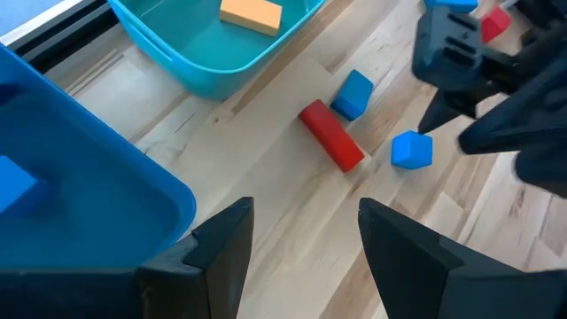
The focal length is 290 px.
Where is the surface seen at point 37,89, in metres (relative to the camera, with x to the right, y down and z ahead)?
(-0.192, -0.056, 0.220)

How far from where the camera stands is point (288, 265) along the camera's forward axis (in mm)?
257

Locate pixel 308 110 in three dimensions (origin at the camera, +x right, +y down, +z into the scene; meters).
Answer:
(0.023, -0.051, 0.284)

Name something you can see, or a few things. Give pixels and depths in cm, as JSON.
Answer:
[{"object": "orange block", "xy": [251, 13], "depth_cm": 28.7}]

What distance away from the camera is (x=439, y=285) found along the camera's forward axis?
0.063 metres

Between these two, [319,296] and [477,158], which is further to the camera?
[477,158]

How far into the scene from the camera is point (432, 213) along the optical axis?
0.311 metres

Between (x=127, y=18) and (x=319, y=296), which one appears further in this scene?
(x=319, y=296)

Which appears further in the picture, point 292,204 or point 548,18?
point 548,18

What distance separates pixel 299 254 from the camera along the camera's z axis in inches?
10.32

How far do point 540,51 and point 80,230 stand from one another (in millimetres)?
344

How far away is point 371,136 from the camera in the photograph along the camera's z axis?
12.33 inches

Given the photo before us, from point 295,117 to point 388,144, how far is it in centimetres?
10.9

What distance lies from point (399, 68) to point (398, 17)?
76 mm

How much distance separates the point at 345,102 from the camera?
291mm

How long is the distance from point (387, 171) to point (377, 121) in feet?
0.185

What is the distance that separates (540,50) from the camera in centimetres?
17.9

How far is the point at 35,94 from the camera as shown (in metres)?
0.228
